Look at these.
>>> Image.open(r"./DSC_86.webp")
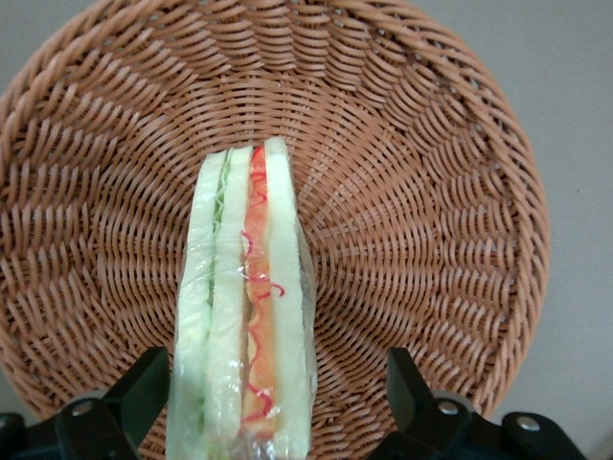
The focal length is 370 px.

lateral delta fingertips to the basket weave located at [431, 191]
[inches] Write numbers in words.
Right by three inches
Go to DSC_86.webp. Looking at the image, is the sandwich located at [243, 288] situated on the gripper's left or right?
Left
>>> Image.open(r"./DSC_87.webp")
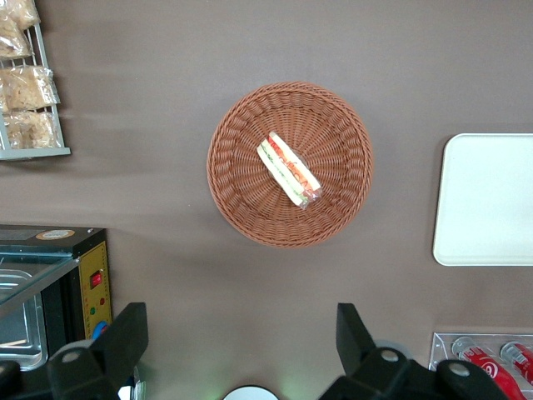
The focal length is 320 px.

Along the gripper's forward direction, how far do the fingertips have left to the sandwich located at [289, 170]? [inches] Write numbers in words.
Fifteen inches
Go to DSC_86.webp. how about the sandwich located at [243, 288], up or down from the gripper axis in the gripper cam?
Up
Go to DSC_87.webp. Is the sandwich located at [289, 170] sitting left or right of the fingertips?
Right
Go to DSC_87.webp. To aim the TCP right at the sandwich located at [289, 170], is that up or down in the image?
Up
